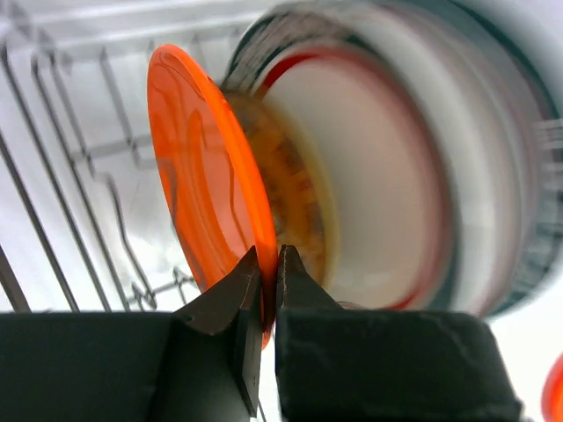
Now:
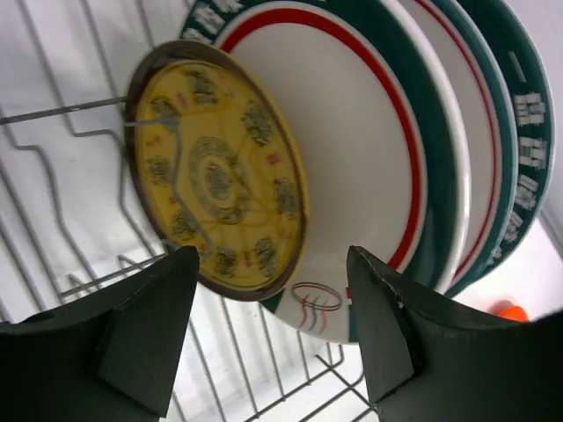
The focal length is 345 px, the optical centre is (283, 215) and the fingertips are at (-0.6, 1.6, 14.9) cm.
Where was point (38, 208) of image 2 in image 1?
[108, 228]
